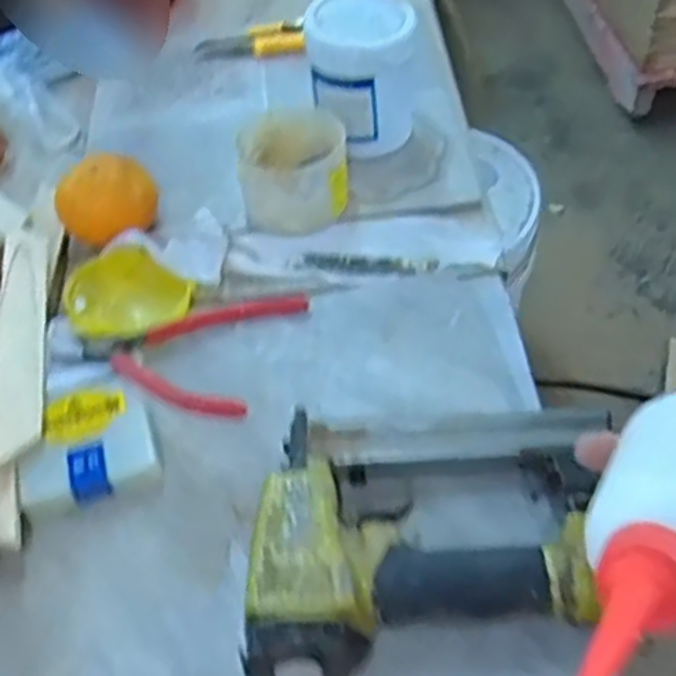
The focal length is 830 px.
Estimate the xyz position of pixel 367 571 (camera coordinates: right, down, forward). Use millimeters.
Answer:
(13, 104, 369)

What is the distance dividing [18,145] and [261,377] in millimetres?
337

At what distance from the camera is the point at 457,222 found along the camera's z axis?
23.09 inches

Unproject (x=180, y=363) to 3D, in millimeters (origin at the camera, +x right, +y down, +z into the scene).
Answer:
(-97, 16, 506)

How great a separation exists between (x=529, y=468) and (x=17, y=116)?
0.511m

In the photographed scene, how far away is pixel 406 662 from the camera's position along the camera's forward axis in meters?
0.378

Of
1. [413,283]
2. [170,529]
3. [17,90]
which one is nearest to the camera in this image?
[170,529]

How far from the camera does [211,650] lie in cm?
39.0

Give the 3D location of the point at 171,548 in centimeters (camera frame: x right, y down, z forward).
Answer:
(-8.7, 11.0, 43.4)

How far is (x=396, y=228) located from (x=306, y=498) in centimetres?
25.5

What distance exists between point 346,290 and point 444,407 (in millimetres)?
117

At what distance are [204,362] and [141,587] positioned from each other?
0.144 m

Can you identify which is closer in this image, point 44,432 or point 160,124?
point 44,432

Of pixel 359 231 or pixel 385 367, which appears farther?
pixel 359 231

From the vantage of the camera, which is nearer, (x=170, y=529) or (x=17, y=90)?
(x=170, y=529)

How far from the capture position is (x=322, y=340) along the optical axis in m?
0.515

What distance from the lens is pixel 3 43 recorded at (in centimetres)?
76.5

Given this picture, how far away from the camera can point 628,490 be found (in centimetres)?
26.7

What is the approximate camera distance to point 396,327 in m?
0.518

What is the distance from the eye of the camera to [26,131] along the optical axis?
691 millimetres

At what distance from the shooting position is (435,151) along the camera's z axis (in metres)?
0.633

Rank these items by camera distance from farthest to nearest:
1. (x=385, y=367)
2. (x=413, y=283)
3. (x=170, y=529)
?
1. (x=413, y=283)
2. (x=385, y=367)
3. (x=170, y=529)

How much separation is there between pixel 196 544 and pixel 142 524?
1.26 inches
